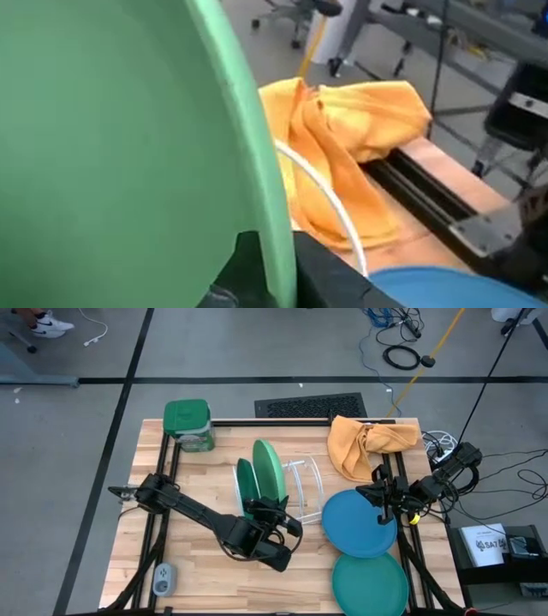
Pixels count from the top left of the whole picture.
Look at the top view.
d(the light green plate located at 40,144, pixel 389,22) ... 9 ft.
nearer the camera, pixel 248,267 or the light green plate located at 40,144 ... Pixel 248,267.
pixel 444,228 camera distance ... 2 ft.
